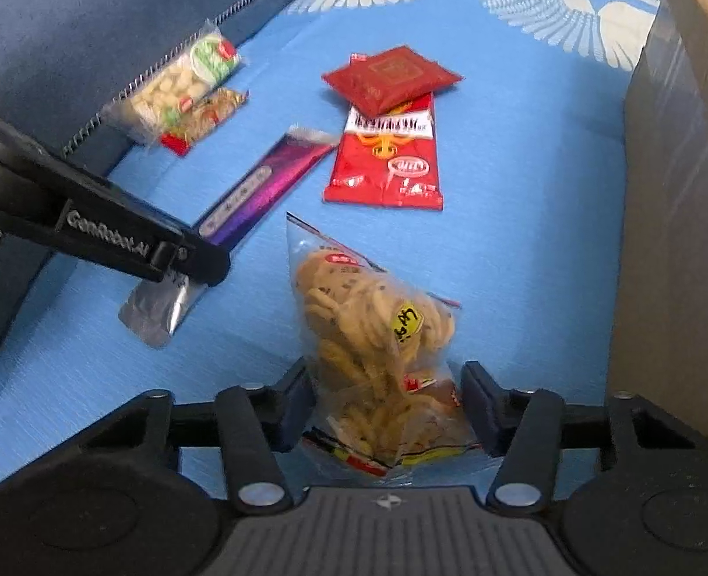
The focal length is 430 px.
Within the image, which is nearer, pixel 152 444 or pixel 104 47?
pixel 152 444

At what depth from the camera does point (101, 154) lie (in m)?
0.28

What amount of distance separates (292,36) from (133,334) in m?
0.30

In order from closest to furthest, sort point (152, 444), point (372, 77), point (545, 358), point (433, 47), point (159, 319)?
point (152, 444) → point (545, 358) → point (159, 319) → point (372, 77) → point (433, 47)

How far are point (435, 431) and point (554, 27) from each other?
1.335 feet

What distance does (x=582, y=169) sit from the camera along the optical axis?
24.2cm

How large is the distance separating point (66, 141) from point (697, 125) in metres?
0.36

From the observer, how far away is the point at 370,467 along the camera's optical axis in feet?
0.41

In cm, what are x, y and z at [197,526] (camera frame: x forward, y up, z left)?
(5.1, -3.3, 2.2)

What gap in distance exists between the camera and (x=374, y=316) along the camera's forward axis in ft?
0.45

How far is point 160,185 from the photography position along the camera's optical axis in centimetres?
26.5

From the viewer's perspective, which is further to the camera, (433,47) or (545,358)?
(433,47)

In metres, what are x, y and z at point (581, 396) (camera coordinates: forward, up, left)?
(0.172, -0.050, -0.101)

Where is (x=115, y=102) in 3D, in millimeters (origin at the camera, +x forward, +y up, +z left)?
(270, 134, 182)

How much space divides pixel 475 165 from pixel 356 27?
0.702 ft

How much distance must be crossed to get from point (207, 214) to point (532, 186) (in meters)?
0.19

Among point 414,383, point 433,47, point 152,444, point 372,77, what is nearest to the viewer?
point 152,444

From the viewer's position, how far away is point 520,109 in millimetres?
276

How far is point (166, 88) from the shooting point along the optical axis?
0.932ft

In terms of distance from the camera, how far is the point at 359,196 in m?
0.24

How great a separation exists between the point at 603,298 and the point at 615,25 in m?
0.35

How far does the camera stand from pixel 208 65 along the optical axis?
0.30 metres

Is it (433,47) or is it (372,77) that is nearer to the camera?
(372,77)
